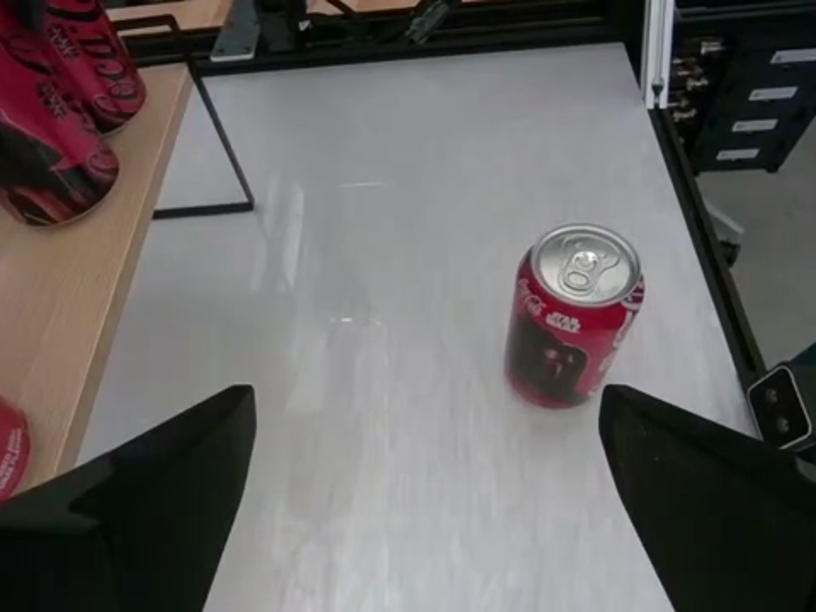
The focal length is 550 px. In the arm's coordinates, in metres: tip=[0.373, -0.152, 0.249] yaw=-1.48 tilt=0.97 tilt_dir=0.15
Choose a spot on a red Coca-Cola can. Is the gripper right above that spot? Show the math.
Red Coca-Cola can: pixel (575, 318)
Going straight down, the gripper lands at: (431, 598)
Gap right in the image ≈ 0.080 m
Gap up in the image ≈ 0.107 m
Image right, in the arm's axes = (cos(yaw), sin(yaw)) = (cos(-1.48), sin(-1.48)) = (0.091, -0.996)
Image up, in the arm's axes = (-sin(yaw), cos(yaw)) = (0.996, 0.091)
Move = gap right × image right + gap up × image up = 0.080 × (0.091, -0.996) + 0.107 × (0.996, 0.091) = (0.114, -0.070) m
New position = tip + move = (0.373, -0.152) + (0.114, -0.070) = (0.487, -0.222) m
Distance to move = √(0.114² + (-0.070)²) = 0.134 m
Lined up (within 0.02 m)? 0.134 ≥ 0.02, so no
